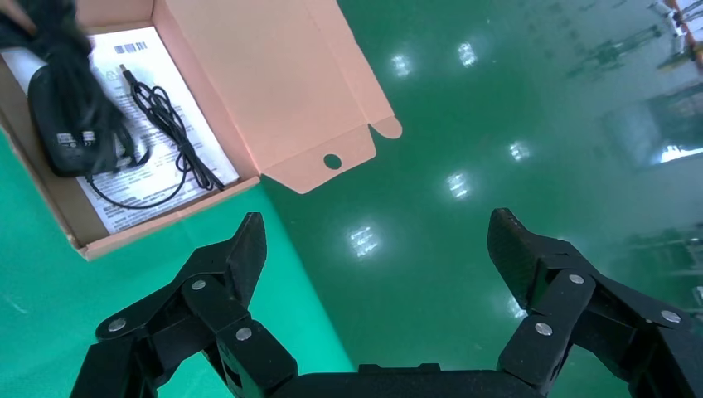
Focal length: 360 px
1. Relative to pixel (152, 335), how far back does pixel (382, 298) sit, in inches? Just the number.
18
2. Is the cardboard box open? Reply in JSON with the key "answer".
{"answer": "yes"}
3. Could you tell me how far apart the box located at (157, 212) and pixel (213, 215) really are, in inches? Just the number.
2
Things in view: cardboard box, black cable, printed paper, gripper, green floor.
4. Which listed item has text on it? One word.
Paper
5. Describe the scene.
A black two-fingered gripper reaches over the edge of a green surface, with a shiny green floor reflecting lights beyond it. At the upper left is a cardboard box holding a printed sheet, a black cable and a black device with a cord bundled on it.
